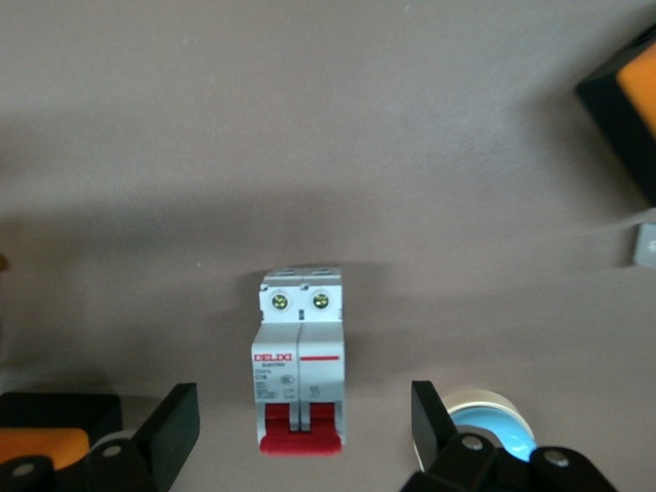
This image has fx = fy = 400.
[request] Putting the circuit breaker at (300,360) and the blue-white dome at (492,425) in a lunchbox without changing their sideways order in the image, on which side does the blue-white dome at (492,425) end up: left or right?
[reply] right
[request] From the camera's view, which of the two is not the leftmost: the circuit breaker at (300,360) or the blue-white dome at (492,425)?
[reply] the blue-white dome
